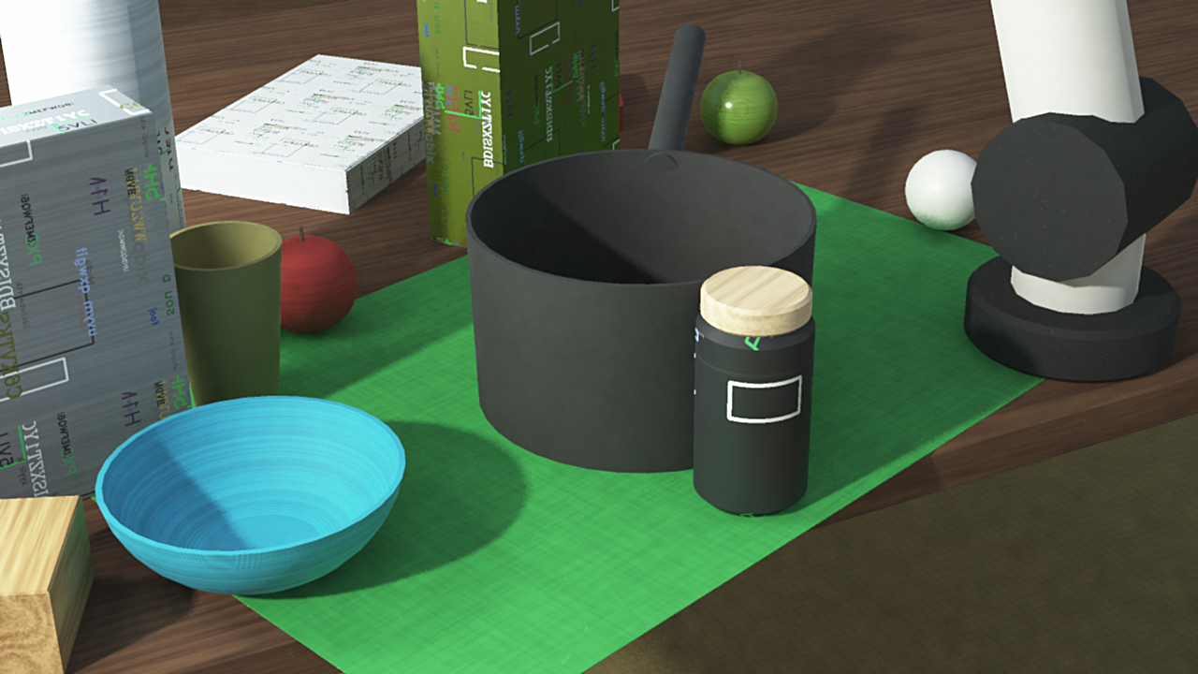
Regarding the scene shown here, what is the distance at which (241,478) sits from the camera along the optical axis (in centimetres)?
95.7

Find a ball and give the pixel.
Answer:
(942,190)

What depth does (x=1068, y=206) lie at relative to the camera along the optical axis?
1.033m

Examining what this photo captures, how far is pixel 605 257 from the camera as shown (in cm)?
113.5

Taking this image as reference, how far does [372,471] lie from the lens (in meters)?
0.937

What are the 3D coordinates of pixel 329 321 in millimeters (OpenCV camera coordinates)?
(-169, -10, 1125)

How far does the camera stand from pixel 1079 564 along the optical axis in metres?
2.016

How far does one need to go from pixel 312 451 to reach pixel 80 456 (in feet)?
0.403

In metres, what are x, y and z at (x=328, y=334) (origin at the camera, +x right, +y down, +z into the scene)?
(-0.172, -0.001, 1.141)

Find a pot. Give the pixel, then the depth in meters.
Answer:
[607,340], 0.948 meters

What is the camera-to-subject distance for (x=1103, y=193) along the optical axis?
1.016m

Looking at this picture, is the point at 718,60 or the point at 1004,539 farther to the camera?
the point at 1004,539

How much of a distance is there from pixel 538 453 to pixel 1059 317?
1.074ft

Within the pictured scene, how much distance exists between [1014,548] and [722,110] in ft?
2.803

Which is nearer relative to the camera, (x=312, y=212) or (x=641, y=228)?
(x=641, y=228)

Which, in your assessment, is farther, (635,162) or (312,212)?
(312,212)

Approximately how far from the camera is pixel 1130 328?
3.479ft

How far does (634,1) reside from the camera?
1.799 meters

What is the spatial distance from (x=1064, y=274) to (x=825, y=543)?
3.427ft
